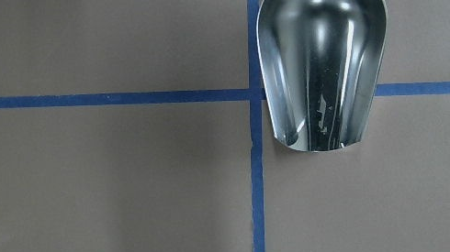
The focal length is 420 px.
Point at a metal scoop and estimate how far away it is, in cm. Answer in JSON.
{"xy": [321, 17], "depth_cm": 31.9}
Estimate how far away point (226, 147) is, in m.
0.359
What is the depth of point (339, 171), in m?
0.352
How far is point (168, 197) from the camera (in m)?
0.360
